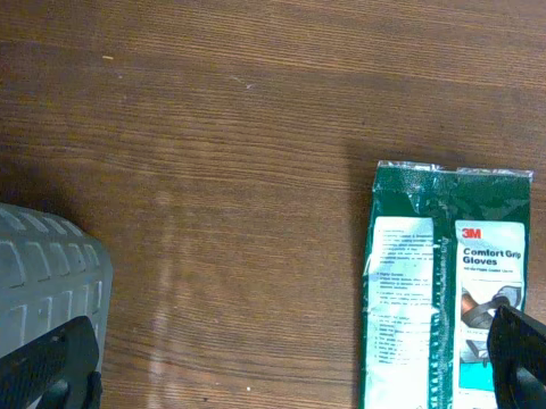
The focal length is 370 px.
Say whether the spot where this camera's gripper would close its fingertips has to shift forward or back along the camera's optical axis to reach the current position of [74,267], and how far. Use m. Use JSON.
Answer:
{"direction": "forward", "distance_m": 0.137}

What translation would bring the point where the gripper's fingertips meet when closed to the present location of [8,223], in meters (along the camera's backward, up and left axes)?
(-0.097, 0.024, 0.137)

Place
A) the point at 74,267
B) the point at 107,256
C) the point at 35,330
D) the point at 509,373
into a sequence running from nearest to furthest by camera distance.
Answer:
the point at 509,373 < the point at 35,330 < the point at 74,267 < the point at 107,256

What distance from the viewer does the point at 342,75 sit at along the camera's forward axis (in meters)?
0.32

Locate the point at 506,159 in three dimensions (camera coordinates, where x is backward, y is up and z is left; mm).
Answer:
(-309, 39, -201)

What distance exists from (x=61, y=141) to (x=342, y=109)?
0.810 ft

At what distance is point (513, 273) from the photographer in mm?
291

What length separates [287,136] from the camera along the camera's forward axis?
0.32 metres

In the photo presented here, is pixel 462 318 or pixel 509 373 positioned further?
pixel 462 318

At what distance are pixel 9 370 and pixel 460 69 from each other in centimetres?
35.8

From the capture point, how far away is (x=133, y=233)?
319 millimetres

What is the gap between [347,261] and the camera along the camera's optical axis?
0.31 m

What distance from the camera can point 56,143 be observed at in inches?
12.88

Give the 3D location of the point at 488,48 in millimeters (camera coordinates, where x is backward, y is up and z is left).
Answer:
(-316, 137, -189)

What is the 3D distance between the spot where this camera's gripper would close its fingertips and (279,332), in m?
0.23

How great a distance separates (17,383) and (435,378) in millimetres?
299

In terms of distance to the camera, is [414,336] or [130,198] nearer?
[414,336]

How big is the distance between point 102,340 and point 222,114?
0.21 metres

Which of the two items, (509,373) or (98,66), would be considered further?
(98,66)

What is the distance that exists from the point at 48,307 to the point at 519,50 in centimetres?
40.3

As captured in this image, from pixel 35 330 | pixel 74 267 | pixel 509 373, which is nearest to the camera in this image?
pixel 509 373

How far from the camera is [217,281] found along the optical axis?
12.35 inches

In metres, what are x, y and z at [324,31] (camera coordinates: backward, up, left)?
(-0.324, 0.153, -0.046)

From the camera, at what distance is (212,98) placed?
1.062ft

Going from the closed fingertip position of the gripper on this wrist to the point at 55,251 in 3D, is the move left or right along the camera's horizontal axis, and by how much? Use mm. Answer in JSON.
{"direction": "left", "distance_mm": 127}

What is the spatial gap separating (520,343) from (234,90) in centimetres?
29.3

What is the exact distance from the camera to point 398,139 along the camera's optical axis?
314 millimetres
